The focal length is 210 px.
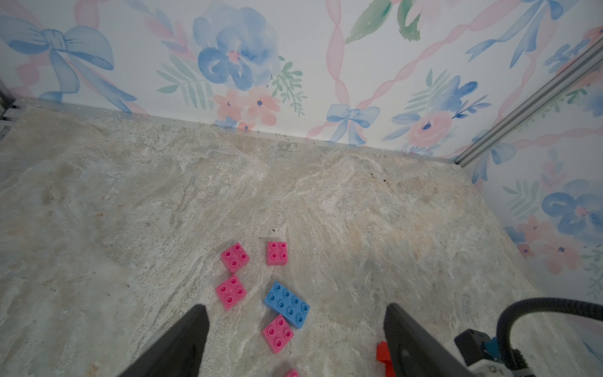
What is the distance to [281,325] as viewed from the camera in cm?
28.7

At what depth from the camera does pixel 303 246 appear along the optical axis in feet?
1.269

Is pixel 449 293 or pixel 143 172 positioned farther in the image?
pixel 449 293

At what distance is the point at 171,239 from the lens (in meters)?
0.325

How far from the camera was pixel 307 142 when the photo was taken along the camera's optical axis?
21.67 inches

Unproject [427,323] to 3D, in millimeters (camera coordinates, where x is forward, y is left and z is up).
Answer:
(382, -237, -224)

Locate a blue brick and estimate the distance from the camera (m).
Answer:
(287, 304), 0.307 m

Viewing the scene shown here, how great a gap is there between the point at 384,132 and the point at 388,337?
2.005 feet

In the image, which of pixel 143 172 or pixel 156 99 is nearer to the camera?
pixel 143 172

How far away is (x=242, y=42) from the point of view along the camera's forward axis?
382mm

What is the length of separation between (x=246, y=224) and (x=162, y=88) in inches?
12.10

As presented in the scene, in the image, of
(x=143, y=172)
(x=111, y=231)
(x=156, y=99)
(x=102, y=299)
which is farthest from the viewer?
(x=156, y=99)

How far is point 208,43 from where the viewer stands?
37.5cm

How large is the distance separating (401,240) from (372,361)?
23.7 centimetres

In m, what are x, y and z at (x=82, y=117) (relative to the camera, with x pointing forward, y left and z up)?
(0.389, 0.396, 0.130)

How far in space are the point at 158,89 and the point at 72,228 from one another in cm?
27.2

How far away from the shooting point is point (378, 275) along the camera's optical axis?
0.405m

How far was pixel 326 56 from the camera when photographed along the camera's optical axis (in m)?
0.426
